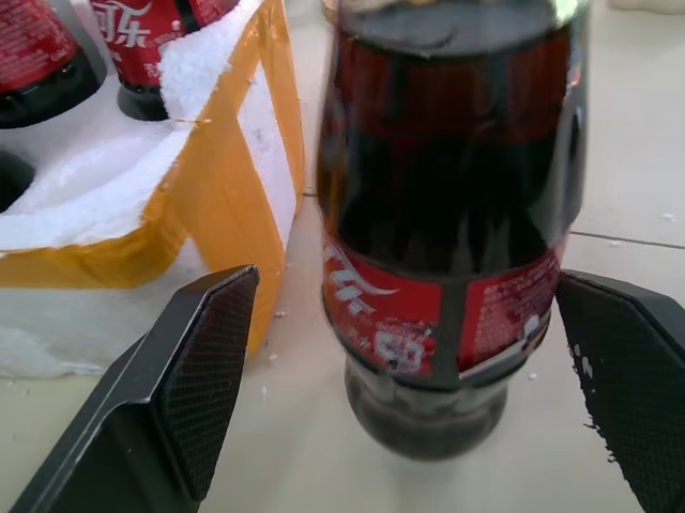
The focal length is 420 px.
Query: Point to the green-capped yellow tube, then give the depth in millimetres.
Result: Not in this picture.
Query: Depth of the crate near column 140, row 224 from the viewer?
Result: 90 mm.
